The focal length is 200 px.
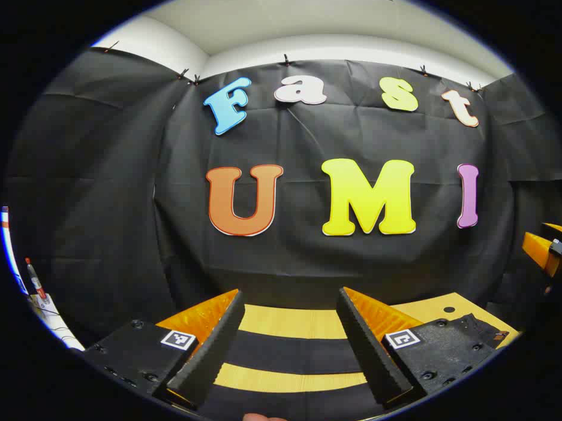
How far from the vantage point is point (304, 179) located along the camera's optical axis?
65.3 centimetres

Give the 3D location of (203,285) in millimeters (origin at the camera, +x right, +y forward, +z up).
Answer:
(-335, 713, -357)

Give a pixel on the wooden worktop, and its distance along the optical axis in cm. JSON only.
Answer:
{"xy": [295, 322], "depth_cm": 54.8}

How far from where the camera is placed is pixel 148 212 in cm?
68.5

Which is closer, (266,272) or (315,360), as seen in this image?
(315,360)

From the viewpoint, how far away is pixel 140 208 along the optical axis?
65.5 centimetres

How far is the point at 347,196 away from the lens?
60.1 cm

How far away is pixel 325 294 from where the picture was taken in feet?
2.011

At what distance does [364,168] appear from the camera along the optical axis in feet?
1.955

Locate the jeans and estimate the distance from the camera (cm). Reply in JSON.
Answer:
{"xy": [289, 355], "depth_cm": 35.9}

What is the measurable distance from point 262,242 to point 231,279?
0.211 metres

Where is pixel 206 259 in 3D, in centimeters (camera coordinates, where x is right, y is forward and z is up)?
(-29.9, 69.6, -21.5)

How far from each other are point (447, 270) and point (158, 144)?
138.8cm

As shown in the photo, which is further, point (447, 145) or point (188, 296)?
point (188, 296)

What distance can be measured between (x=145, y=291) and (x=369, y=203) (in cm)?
98.4

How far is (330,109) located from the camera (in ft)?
2.100

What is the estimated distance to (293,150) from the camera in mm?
678

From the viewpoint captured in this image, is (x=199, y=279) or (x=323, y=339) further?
(x=199, y=279)

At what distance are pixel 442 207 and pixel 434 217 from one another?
0.058 metres
